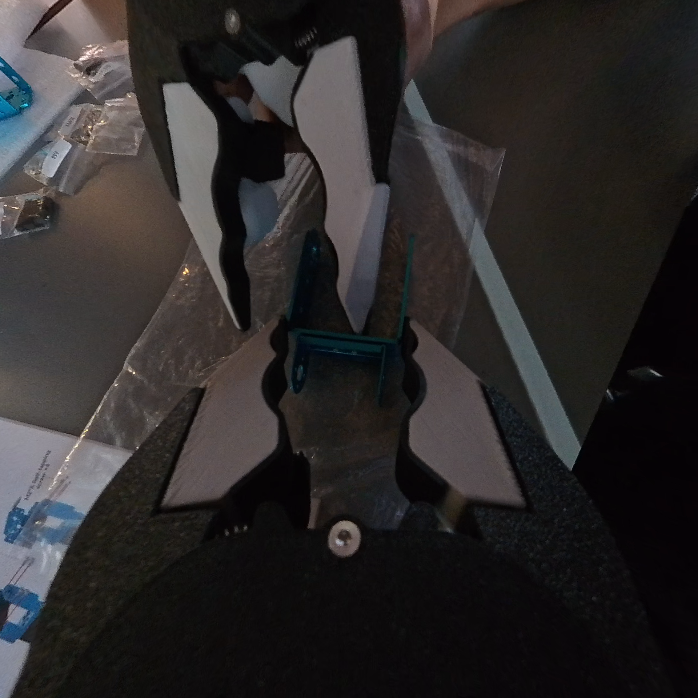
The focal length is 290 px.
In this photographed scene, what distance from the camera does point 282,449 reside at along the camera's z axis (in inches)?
2.83

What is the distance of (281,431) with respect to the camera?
0.076 meters

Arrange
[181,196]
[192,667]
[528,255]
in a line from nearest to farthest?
1. [192,667]
2. [181,196]
3. [528,255]

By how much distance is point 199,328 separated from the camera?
17.6 cm

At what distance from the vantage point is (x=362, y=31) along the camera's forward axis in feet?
0.287

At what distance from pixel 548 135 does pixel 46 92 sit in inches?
16.30

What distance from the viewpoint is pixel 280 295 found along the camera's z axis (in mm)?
176

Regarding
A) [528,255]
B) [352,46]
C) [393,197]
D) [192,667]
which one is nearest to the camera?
[192,667]

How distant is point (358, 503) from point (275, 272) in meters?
0.137

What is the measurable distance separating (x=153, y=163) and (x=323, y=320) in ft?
0.632

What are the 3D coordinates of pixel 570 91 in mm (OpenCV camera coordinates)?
(147, -171, 195)

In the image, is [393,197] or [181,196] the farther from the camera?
[393,197]

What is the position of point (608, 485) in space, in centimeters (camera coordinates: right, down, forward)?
(11.3, 5.9, 12.8)

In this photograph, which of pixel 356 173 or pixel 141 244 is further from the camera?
pixel 141 244

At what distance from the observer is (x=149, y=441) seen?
0.074 metres

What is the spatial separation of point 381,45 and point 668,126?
209 millimetres

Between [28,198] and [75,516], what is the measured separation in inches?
9.28

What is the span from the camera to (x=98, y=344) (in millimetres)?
182

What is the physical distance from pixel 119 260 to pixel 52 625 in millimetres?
217

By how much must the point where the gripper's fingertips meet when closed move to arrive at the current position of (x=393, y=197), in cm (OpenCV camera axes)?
(2.9, -8.2, 3.4)

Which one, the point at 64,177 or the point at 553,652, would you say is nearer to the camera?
the point at 553,652

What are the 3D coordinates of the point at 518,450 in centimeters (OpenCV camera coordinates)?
(4.1, 2.5, 7.2)

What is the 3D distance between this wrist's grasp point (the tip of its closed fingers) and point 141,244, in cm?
16.1

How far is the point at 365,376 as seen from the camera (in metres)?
0.155

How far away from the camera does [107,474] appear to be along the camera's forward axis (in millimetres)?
157

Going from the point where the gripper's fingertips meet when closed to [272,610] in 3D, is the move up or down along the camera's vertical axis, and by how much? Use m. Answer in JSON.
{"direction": "down", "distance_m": 0.053}

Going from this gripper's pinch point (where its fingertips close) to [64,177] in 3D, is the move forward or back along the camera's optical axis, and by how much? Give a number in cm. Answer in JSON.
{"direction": "forward", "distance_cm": 7.3}
